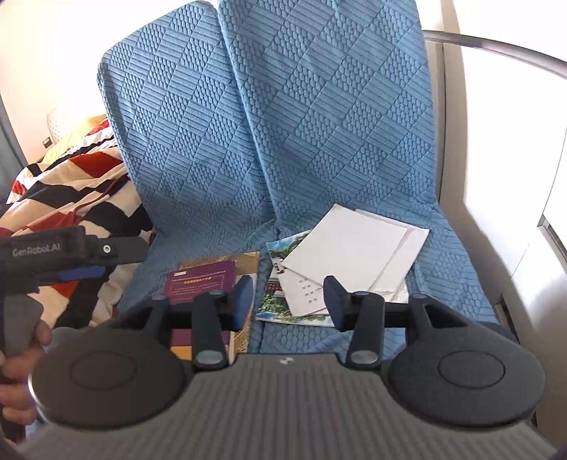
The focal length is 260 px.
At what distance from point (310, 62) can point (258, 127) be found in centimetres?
15.5

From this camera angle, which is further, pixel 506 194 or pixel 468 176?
pixel 468 176

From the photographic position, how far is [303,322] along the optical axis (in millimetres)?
398

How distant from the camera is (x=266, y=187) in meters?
0.568

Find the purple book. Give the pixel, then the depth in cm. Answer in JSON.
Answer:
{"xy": [202, 280], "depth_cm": 49.2}

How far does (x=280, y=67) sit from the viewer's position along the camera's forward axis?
1.325ft

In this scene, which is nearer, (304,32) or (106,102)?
(304,32)

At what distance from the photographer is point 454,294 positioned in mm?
330

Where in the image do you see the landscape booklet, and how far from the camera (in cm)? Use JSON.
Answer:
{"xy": [280, 248], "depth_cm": 53.5}

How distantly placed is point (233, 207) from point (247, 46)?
365 mm

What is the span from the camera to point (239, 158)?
1.774ft

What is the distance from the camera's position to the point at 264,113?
1.481 ft

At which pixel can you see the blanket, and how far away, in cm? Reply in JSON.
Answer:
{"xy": [71, 184], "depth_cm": 57.5}

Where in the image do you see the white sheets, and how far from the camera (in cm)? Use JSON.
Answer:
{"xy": [347, 248], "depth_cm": 47.9}

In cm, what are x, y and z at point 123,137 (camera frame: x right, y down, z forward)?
(-40.4, -21.1, 53.1)

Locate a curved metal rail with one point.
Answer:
(496, 50)

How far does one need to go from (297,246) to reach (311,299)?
12.5 cm

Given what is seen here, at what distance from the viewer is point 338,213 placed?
0.544 m

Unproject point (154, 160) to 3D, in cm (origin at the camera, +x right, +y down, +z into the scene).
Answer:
(-32.2, -15.1, 56.6)

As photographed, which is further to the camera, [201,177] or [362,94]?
[201,177]

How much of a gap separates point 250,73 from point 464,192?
546 mm

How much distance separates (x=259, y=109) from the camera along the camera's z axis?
44.6cm
